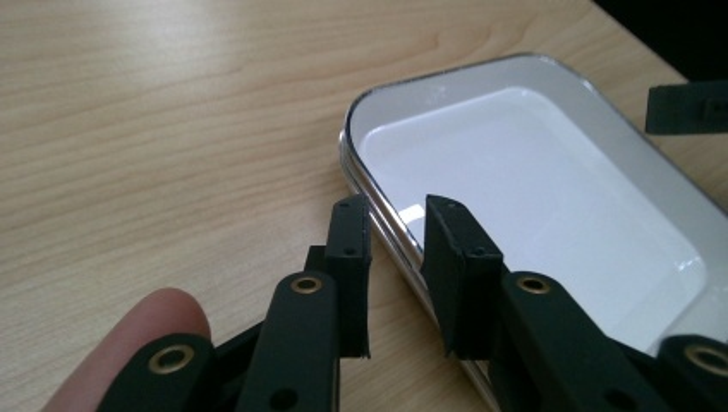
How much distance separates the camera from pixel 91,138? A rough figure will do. The camera is 15 cm from pixel 91,138.
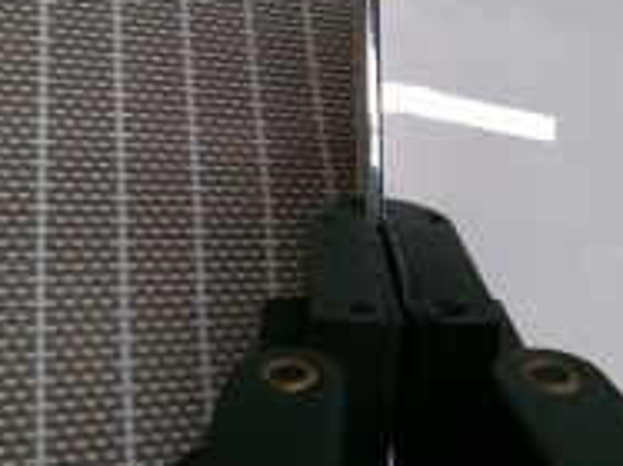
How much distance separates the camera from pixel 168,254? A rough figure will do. The camera is 12 cm from pixel 168,254.
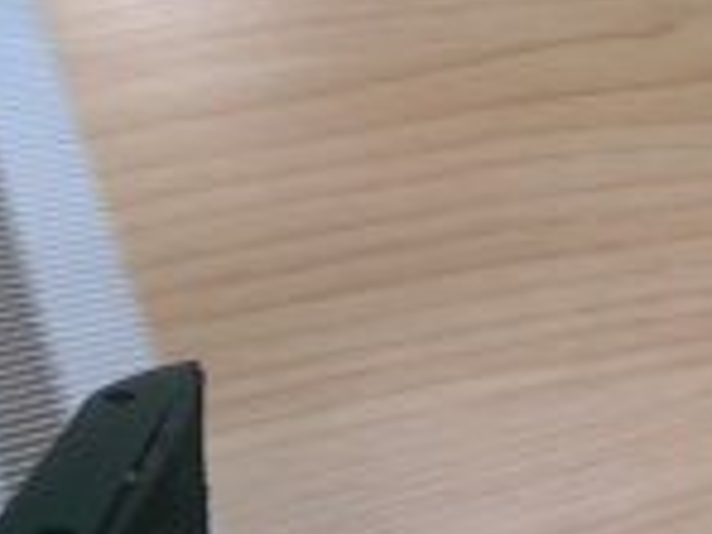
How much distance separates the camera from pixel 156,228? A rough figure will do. The camera is 17 cm from pixel 156,228.
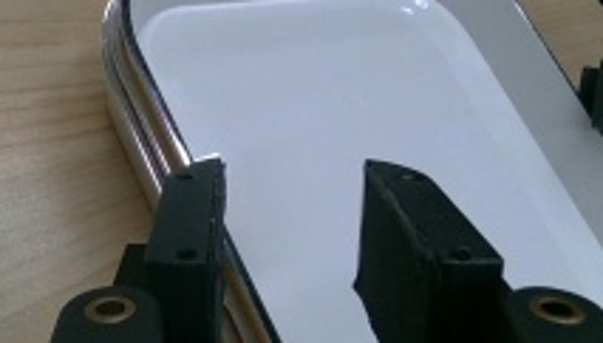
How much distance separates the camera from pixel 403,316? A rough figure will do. The camera is 8 cm from pixel 403,316.
